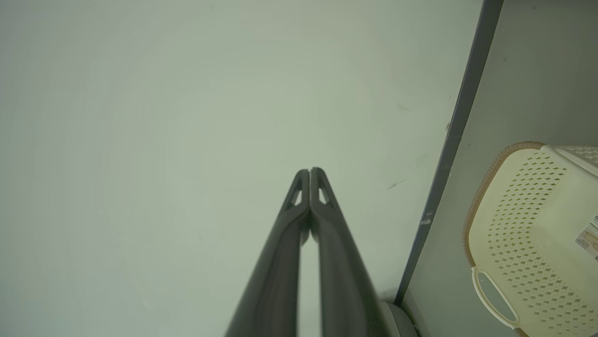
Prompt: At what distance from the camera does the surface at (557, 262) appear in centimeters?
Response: 39.6 centimetres

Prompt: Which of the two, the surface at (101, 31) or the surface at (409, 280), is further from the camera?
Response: the surface at (409, 280)

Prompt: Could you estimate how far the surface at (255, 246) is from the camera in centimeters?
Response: 74.6 centimetres

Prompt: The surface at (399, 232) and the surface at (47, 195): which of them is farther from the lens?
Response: the surface at (399, 232)

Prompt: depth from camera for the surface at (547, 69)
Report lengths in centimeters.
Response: 38.7 centimetres

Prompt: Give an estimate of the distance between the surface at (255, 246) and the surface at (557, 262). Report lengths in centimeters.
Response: 70.9 centimetres

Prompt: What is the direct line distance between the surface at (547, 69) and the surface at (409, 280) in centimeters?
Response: 94.4 centimetres

